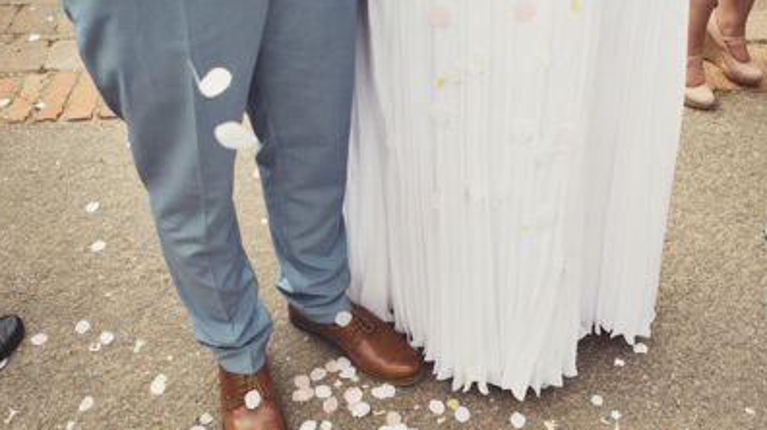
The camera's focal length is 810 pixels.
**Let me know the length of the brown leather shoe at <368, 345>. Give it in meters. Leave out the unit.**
0.25

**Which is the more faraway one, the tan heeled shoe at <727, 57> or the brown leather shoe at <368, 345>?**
tan heeled shoe

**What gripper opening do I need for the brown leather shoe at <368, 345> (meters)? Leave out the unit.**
0.09

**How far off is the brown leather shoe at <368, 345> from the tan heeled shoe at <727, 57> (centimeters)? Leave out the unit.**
121

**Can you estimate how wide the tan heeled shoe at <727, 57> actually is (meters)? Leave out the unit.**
0.09

